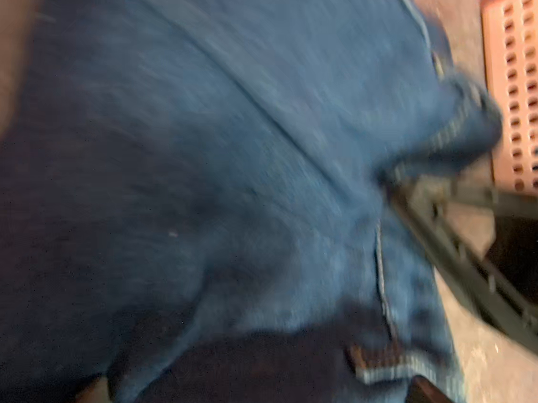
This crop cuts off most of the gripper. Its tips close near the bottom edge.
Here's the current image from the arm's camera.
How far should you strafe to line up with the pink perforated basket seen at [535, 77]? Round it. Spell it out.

right: eleven inches

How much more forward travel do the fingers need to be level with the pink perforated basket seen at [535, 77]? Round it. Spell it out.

eleven inches

